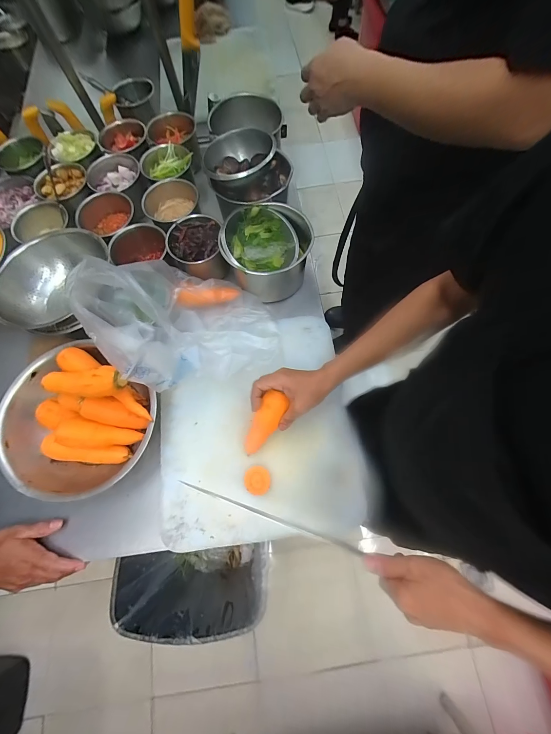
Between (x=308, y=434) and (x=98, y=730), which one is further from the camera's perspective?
(x=98, y=730)

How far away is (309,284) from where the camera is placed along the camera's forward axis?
2.114ft

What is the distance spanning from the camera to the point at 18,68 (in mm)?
1070

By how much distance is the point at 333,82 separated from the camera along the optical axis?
45.0cm

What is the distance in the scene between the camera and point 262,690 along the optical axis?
40.18 inches

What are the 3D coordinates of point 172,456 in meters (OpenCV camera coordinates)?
(-0.186, 0.162, 0.510)

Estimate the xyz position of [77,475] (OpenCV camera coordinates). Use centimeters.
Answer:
(-35.1, 19.3, 50.1)

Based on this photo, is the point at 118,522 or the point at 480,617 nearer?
the point at 480,617

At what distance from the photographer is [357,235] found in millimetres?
882

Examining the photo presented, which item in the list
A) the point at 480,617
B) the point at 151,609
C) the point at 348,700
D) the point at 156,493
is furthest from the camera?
the point at 348,700

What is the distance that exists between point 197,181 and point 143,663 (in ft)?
5.436

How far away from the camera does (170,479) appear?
1.636ft

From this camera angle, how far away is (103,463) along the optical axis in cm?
51.0

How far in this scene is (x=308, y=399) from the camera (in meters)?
0.452

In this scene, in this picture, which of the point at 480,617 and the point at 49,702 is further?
the point at 49,702

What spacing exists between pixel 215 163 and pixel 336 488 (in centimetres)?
68.2

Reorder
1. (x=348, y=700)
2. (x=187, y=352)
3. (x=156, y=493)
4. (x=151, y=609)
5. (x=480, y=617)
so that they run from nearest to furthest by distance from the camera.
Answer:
(x=480, y=617) < (x=187, y=352) < (x=156, y=493) < (x=151, y=609) < (x=348, y=700)

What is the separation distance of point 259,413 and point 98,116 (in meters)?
0.914

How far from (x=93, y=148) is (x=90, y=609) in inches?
64.22

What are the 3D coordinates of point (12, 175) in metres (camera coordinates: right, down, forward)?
(-0.629, -0.458, 0.677)

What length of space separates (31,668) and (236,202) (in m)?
1.755

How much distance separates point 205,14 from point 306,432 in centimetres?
131.0

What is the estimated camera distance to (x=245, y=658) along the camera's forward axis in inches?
41.97
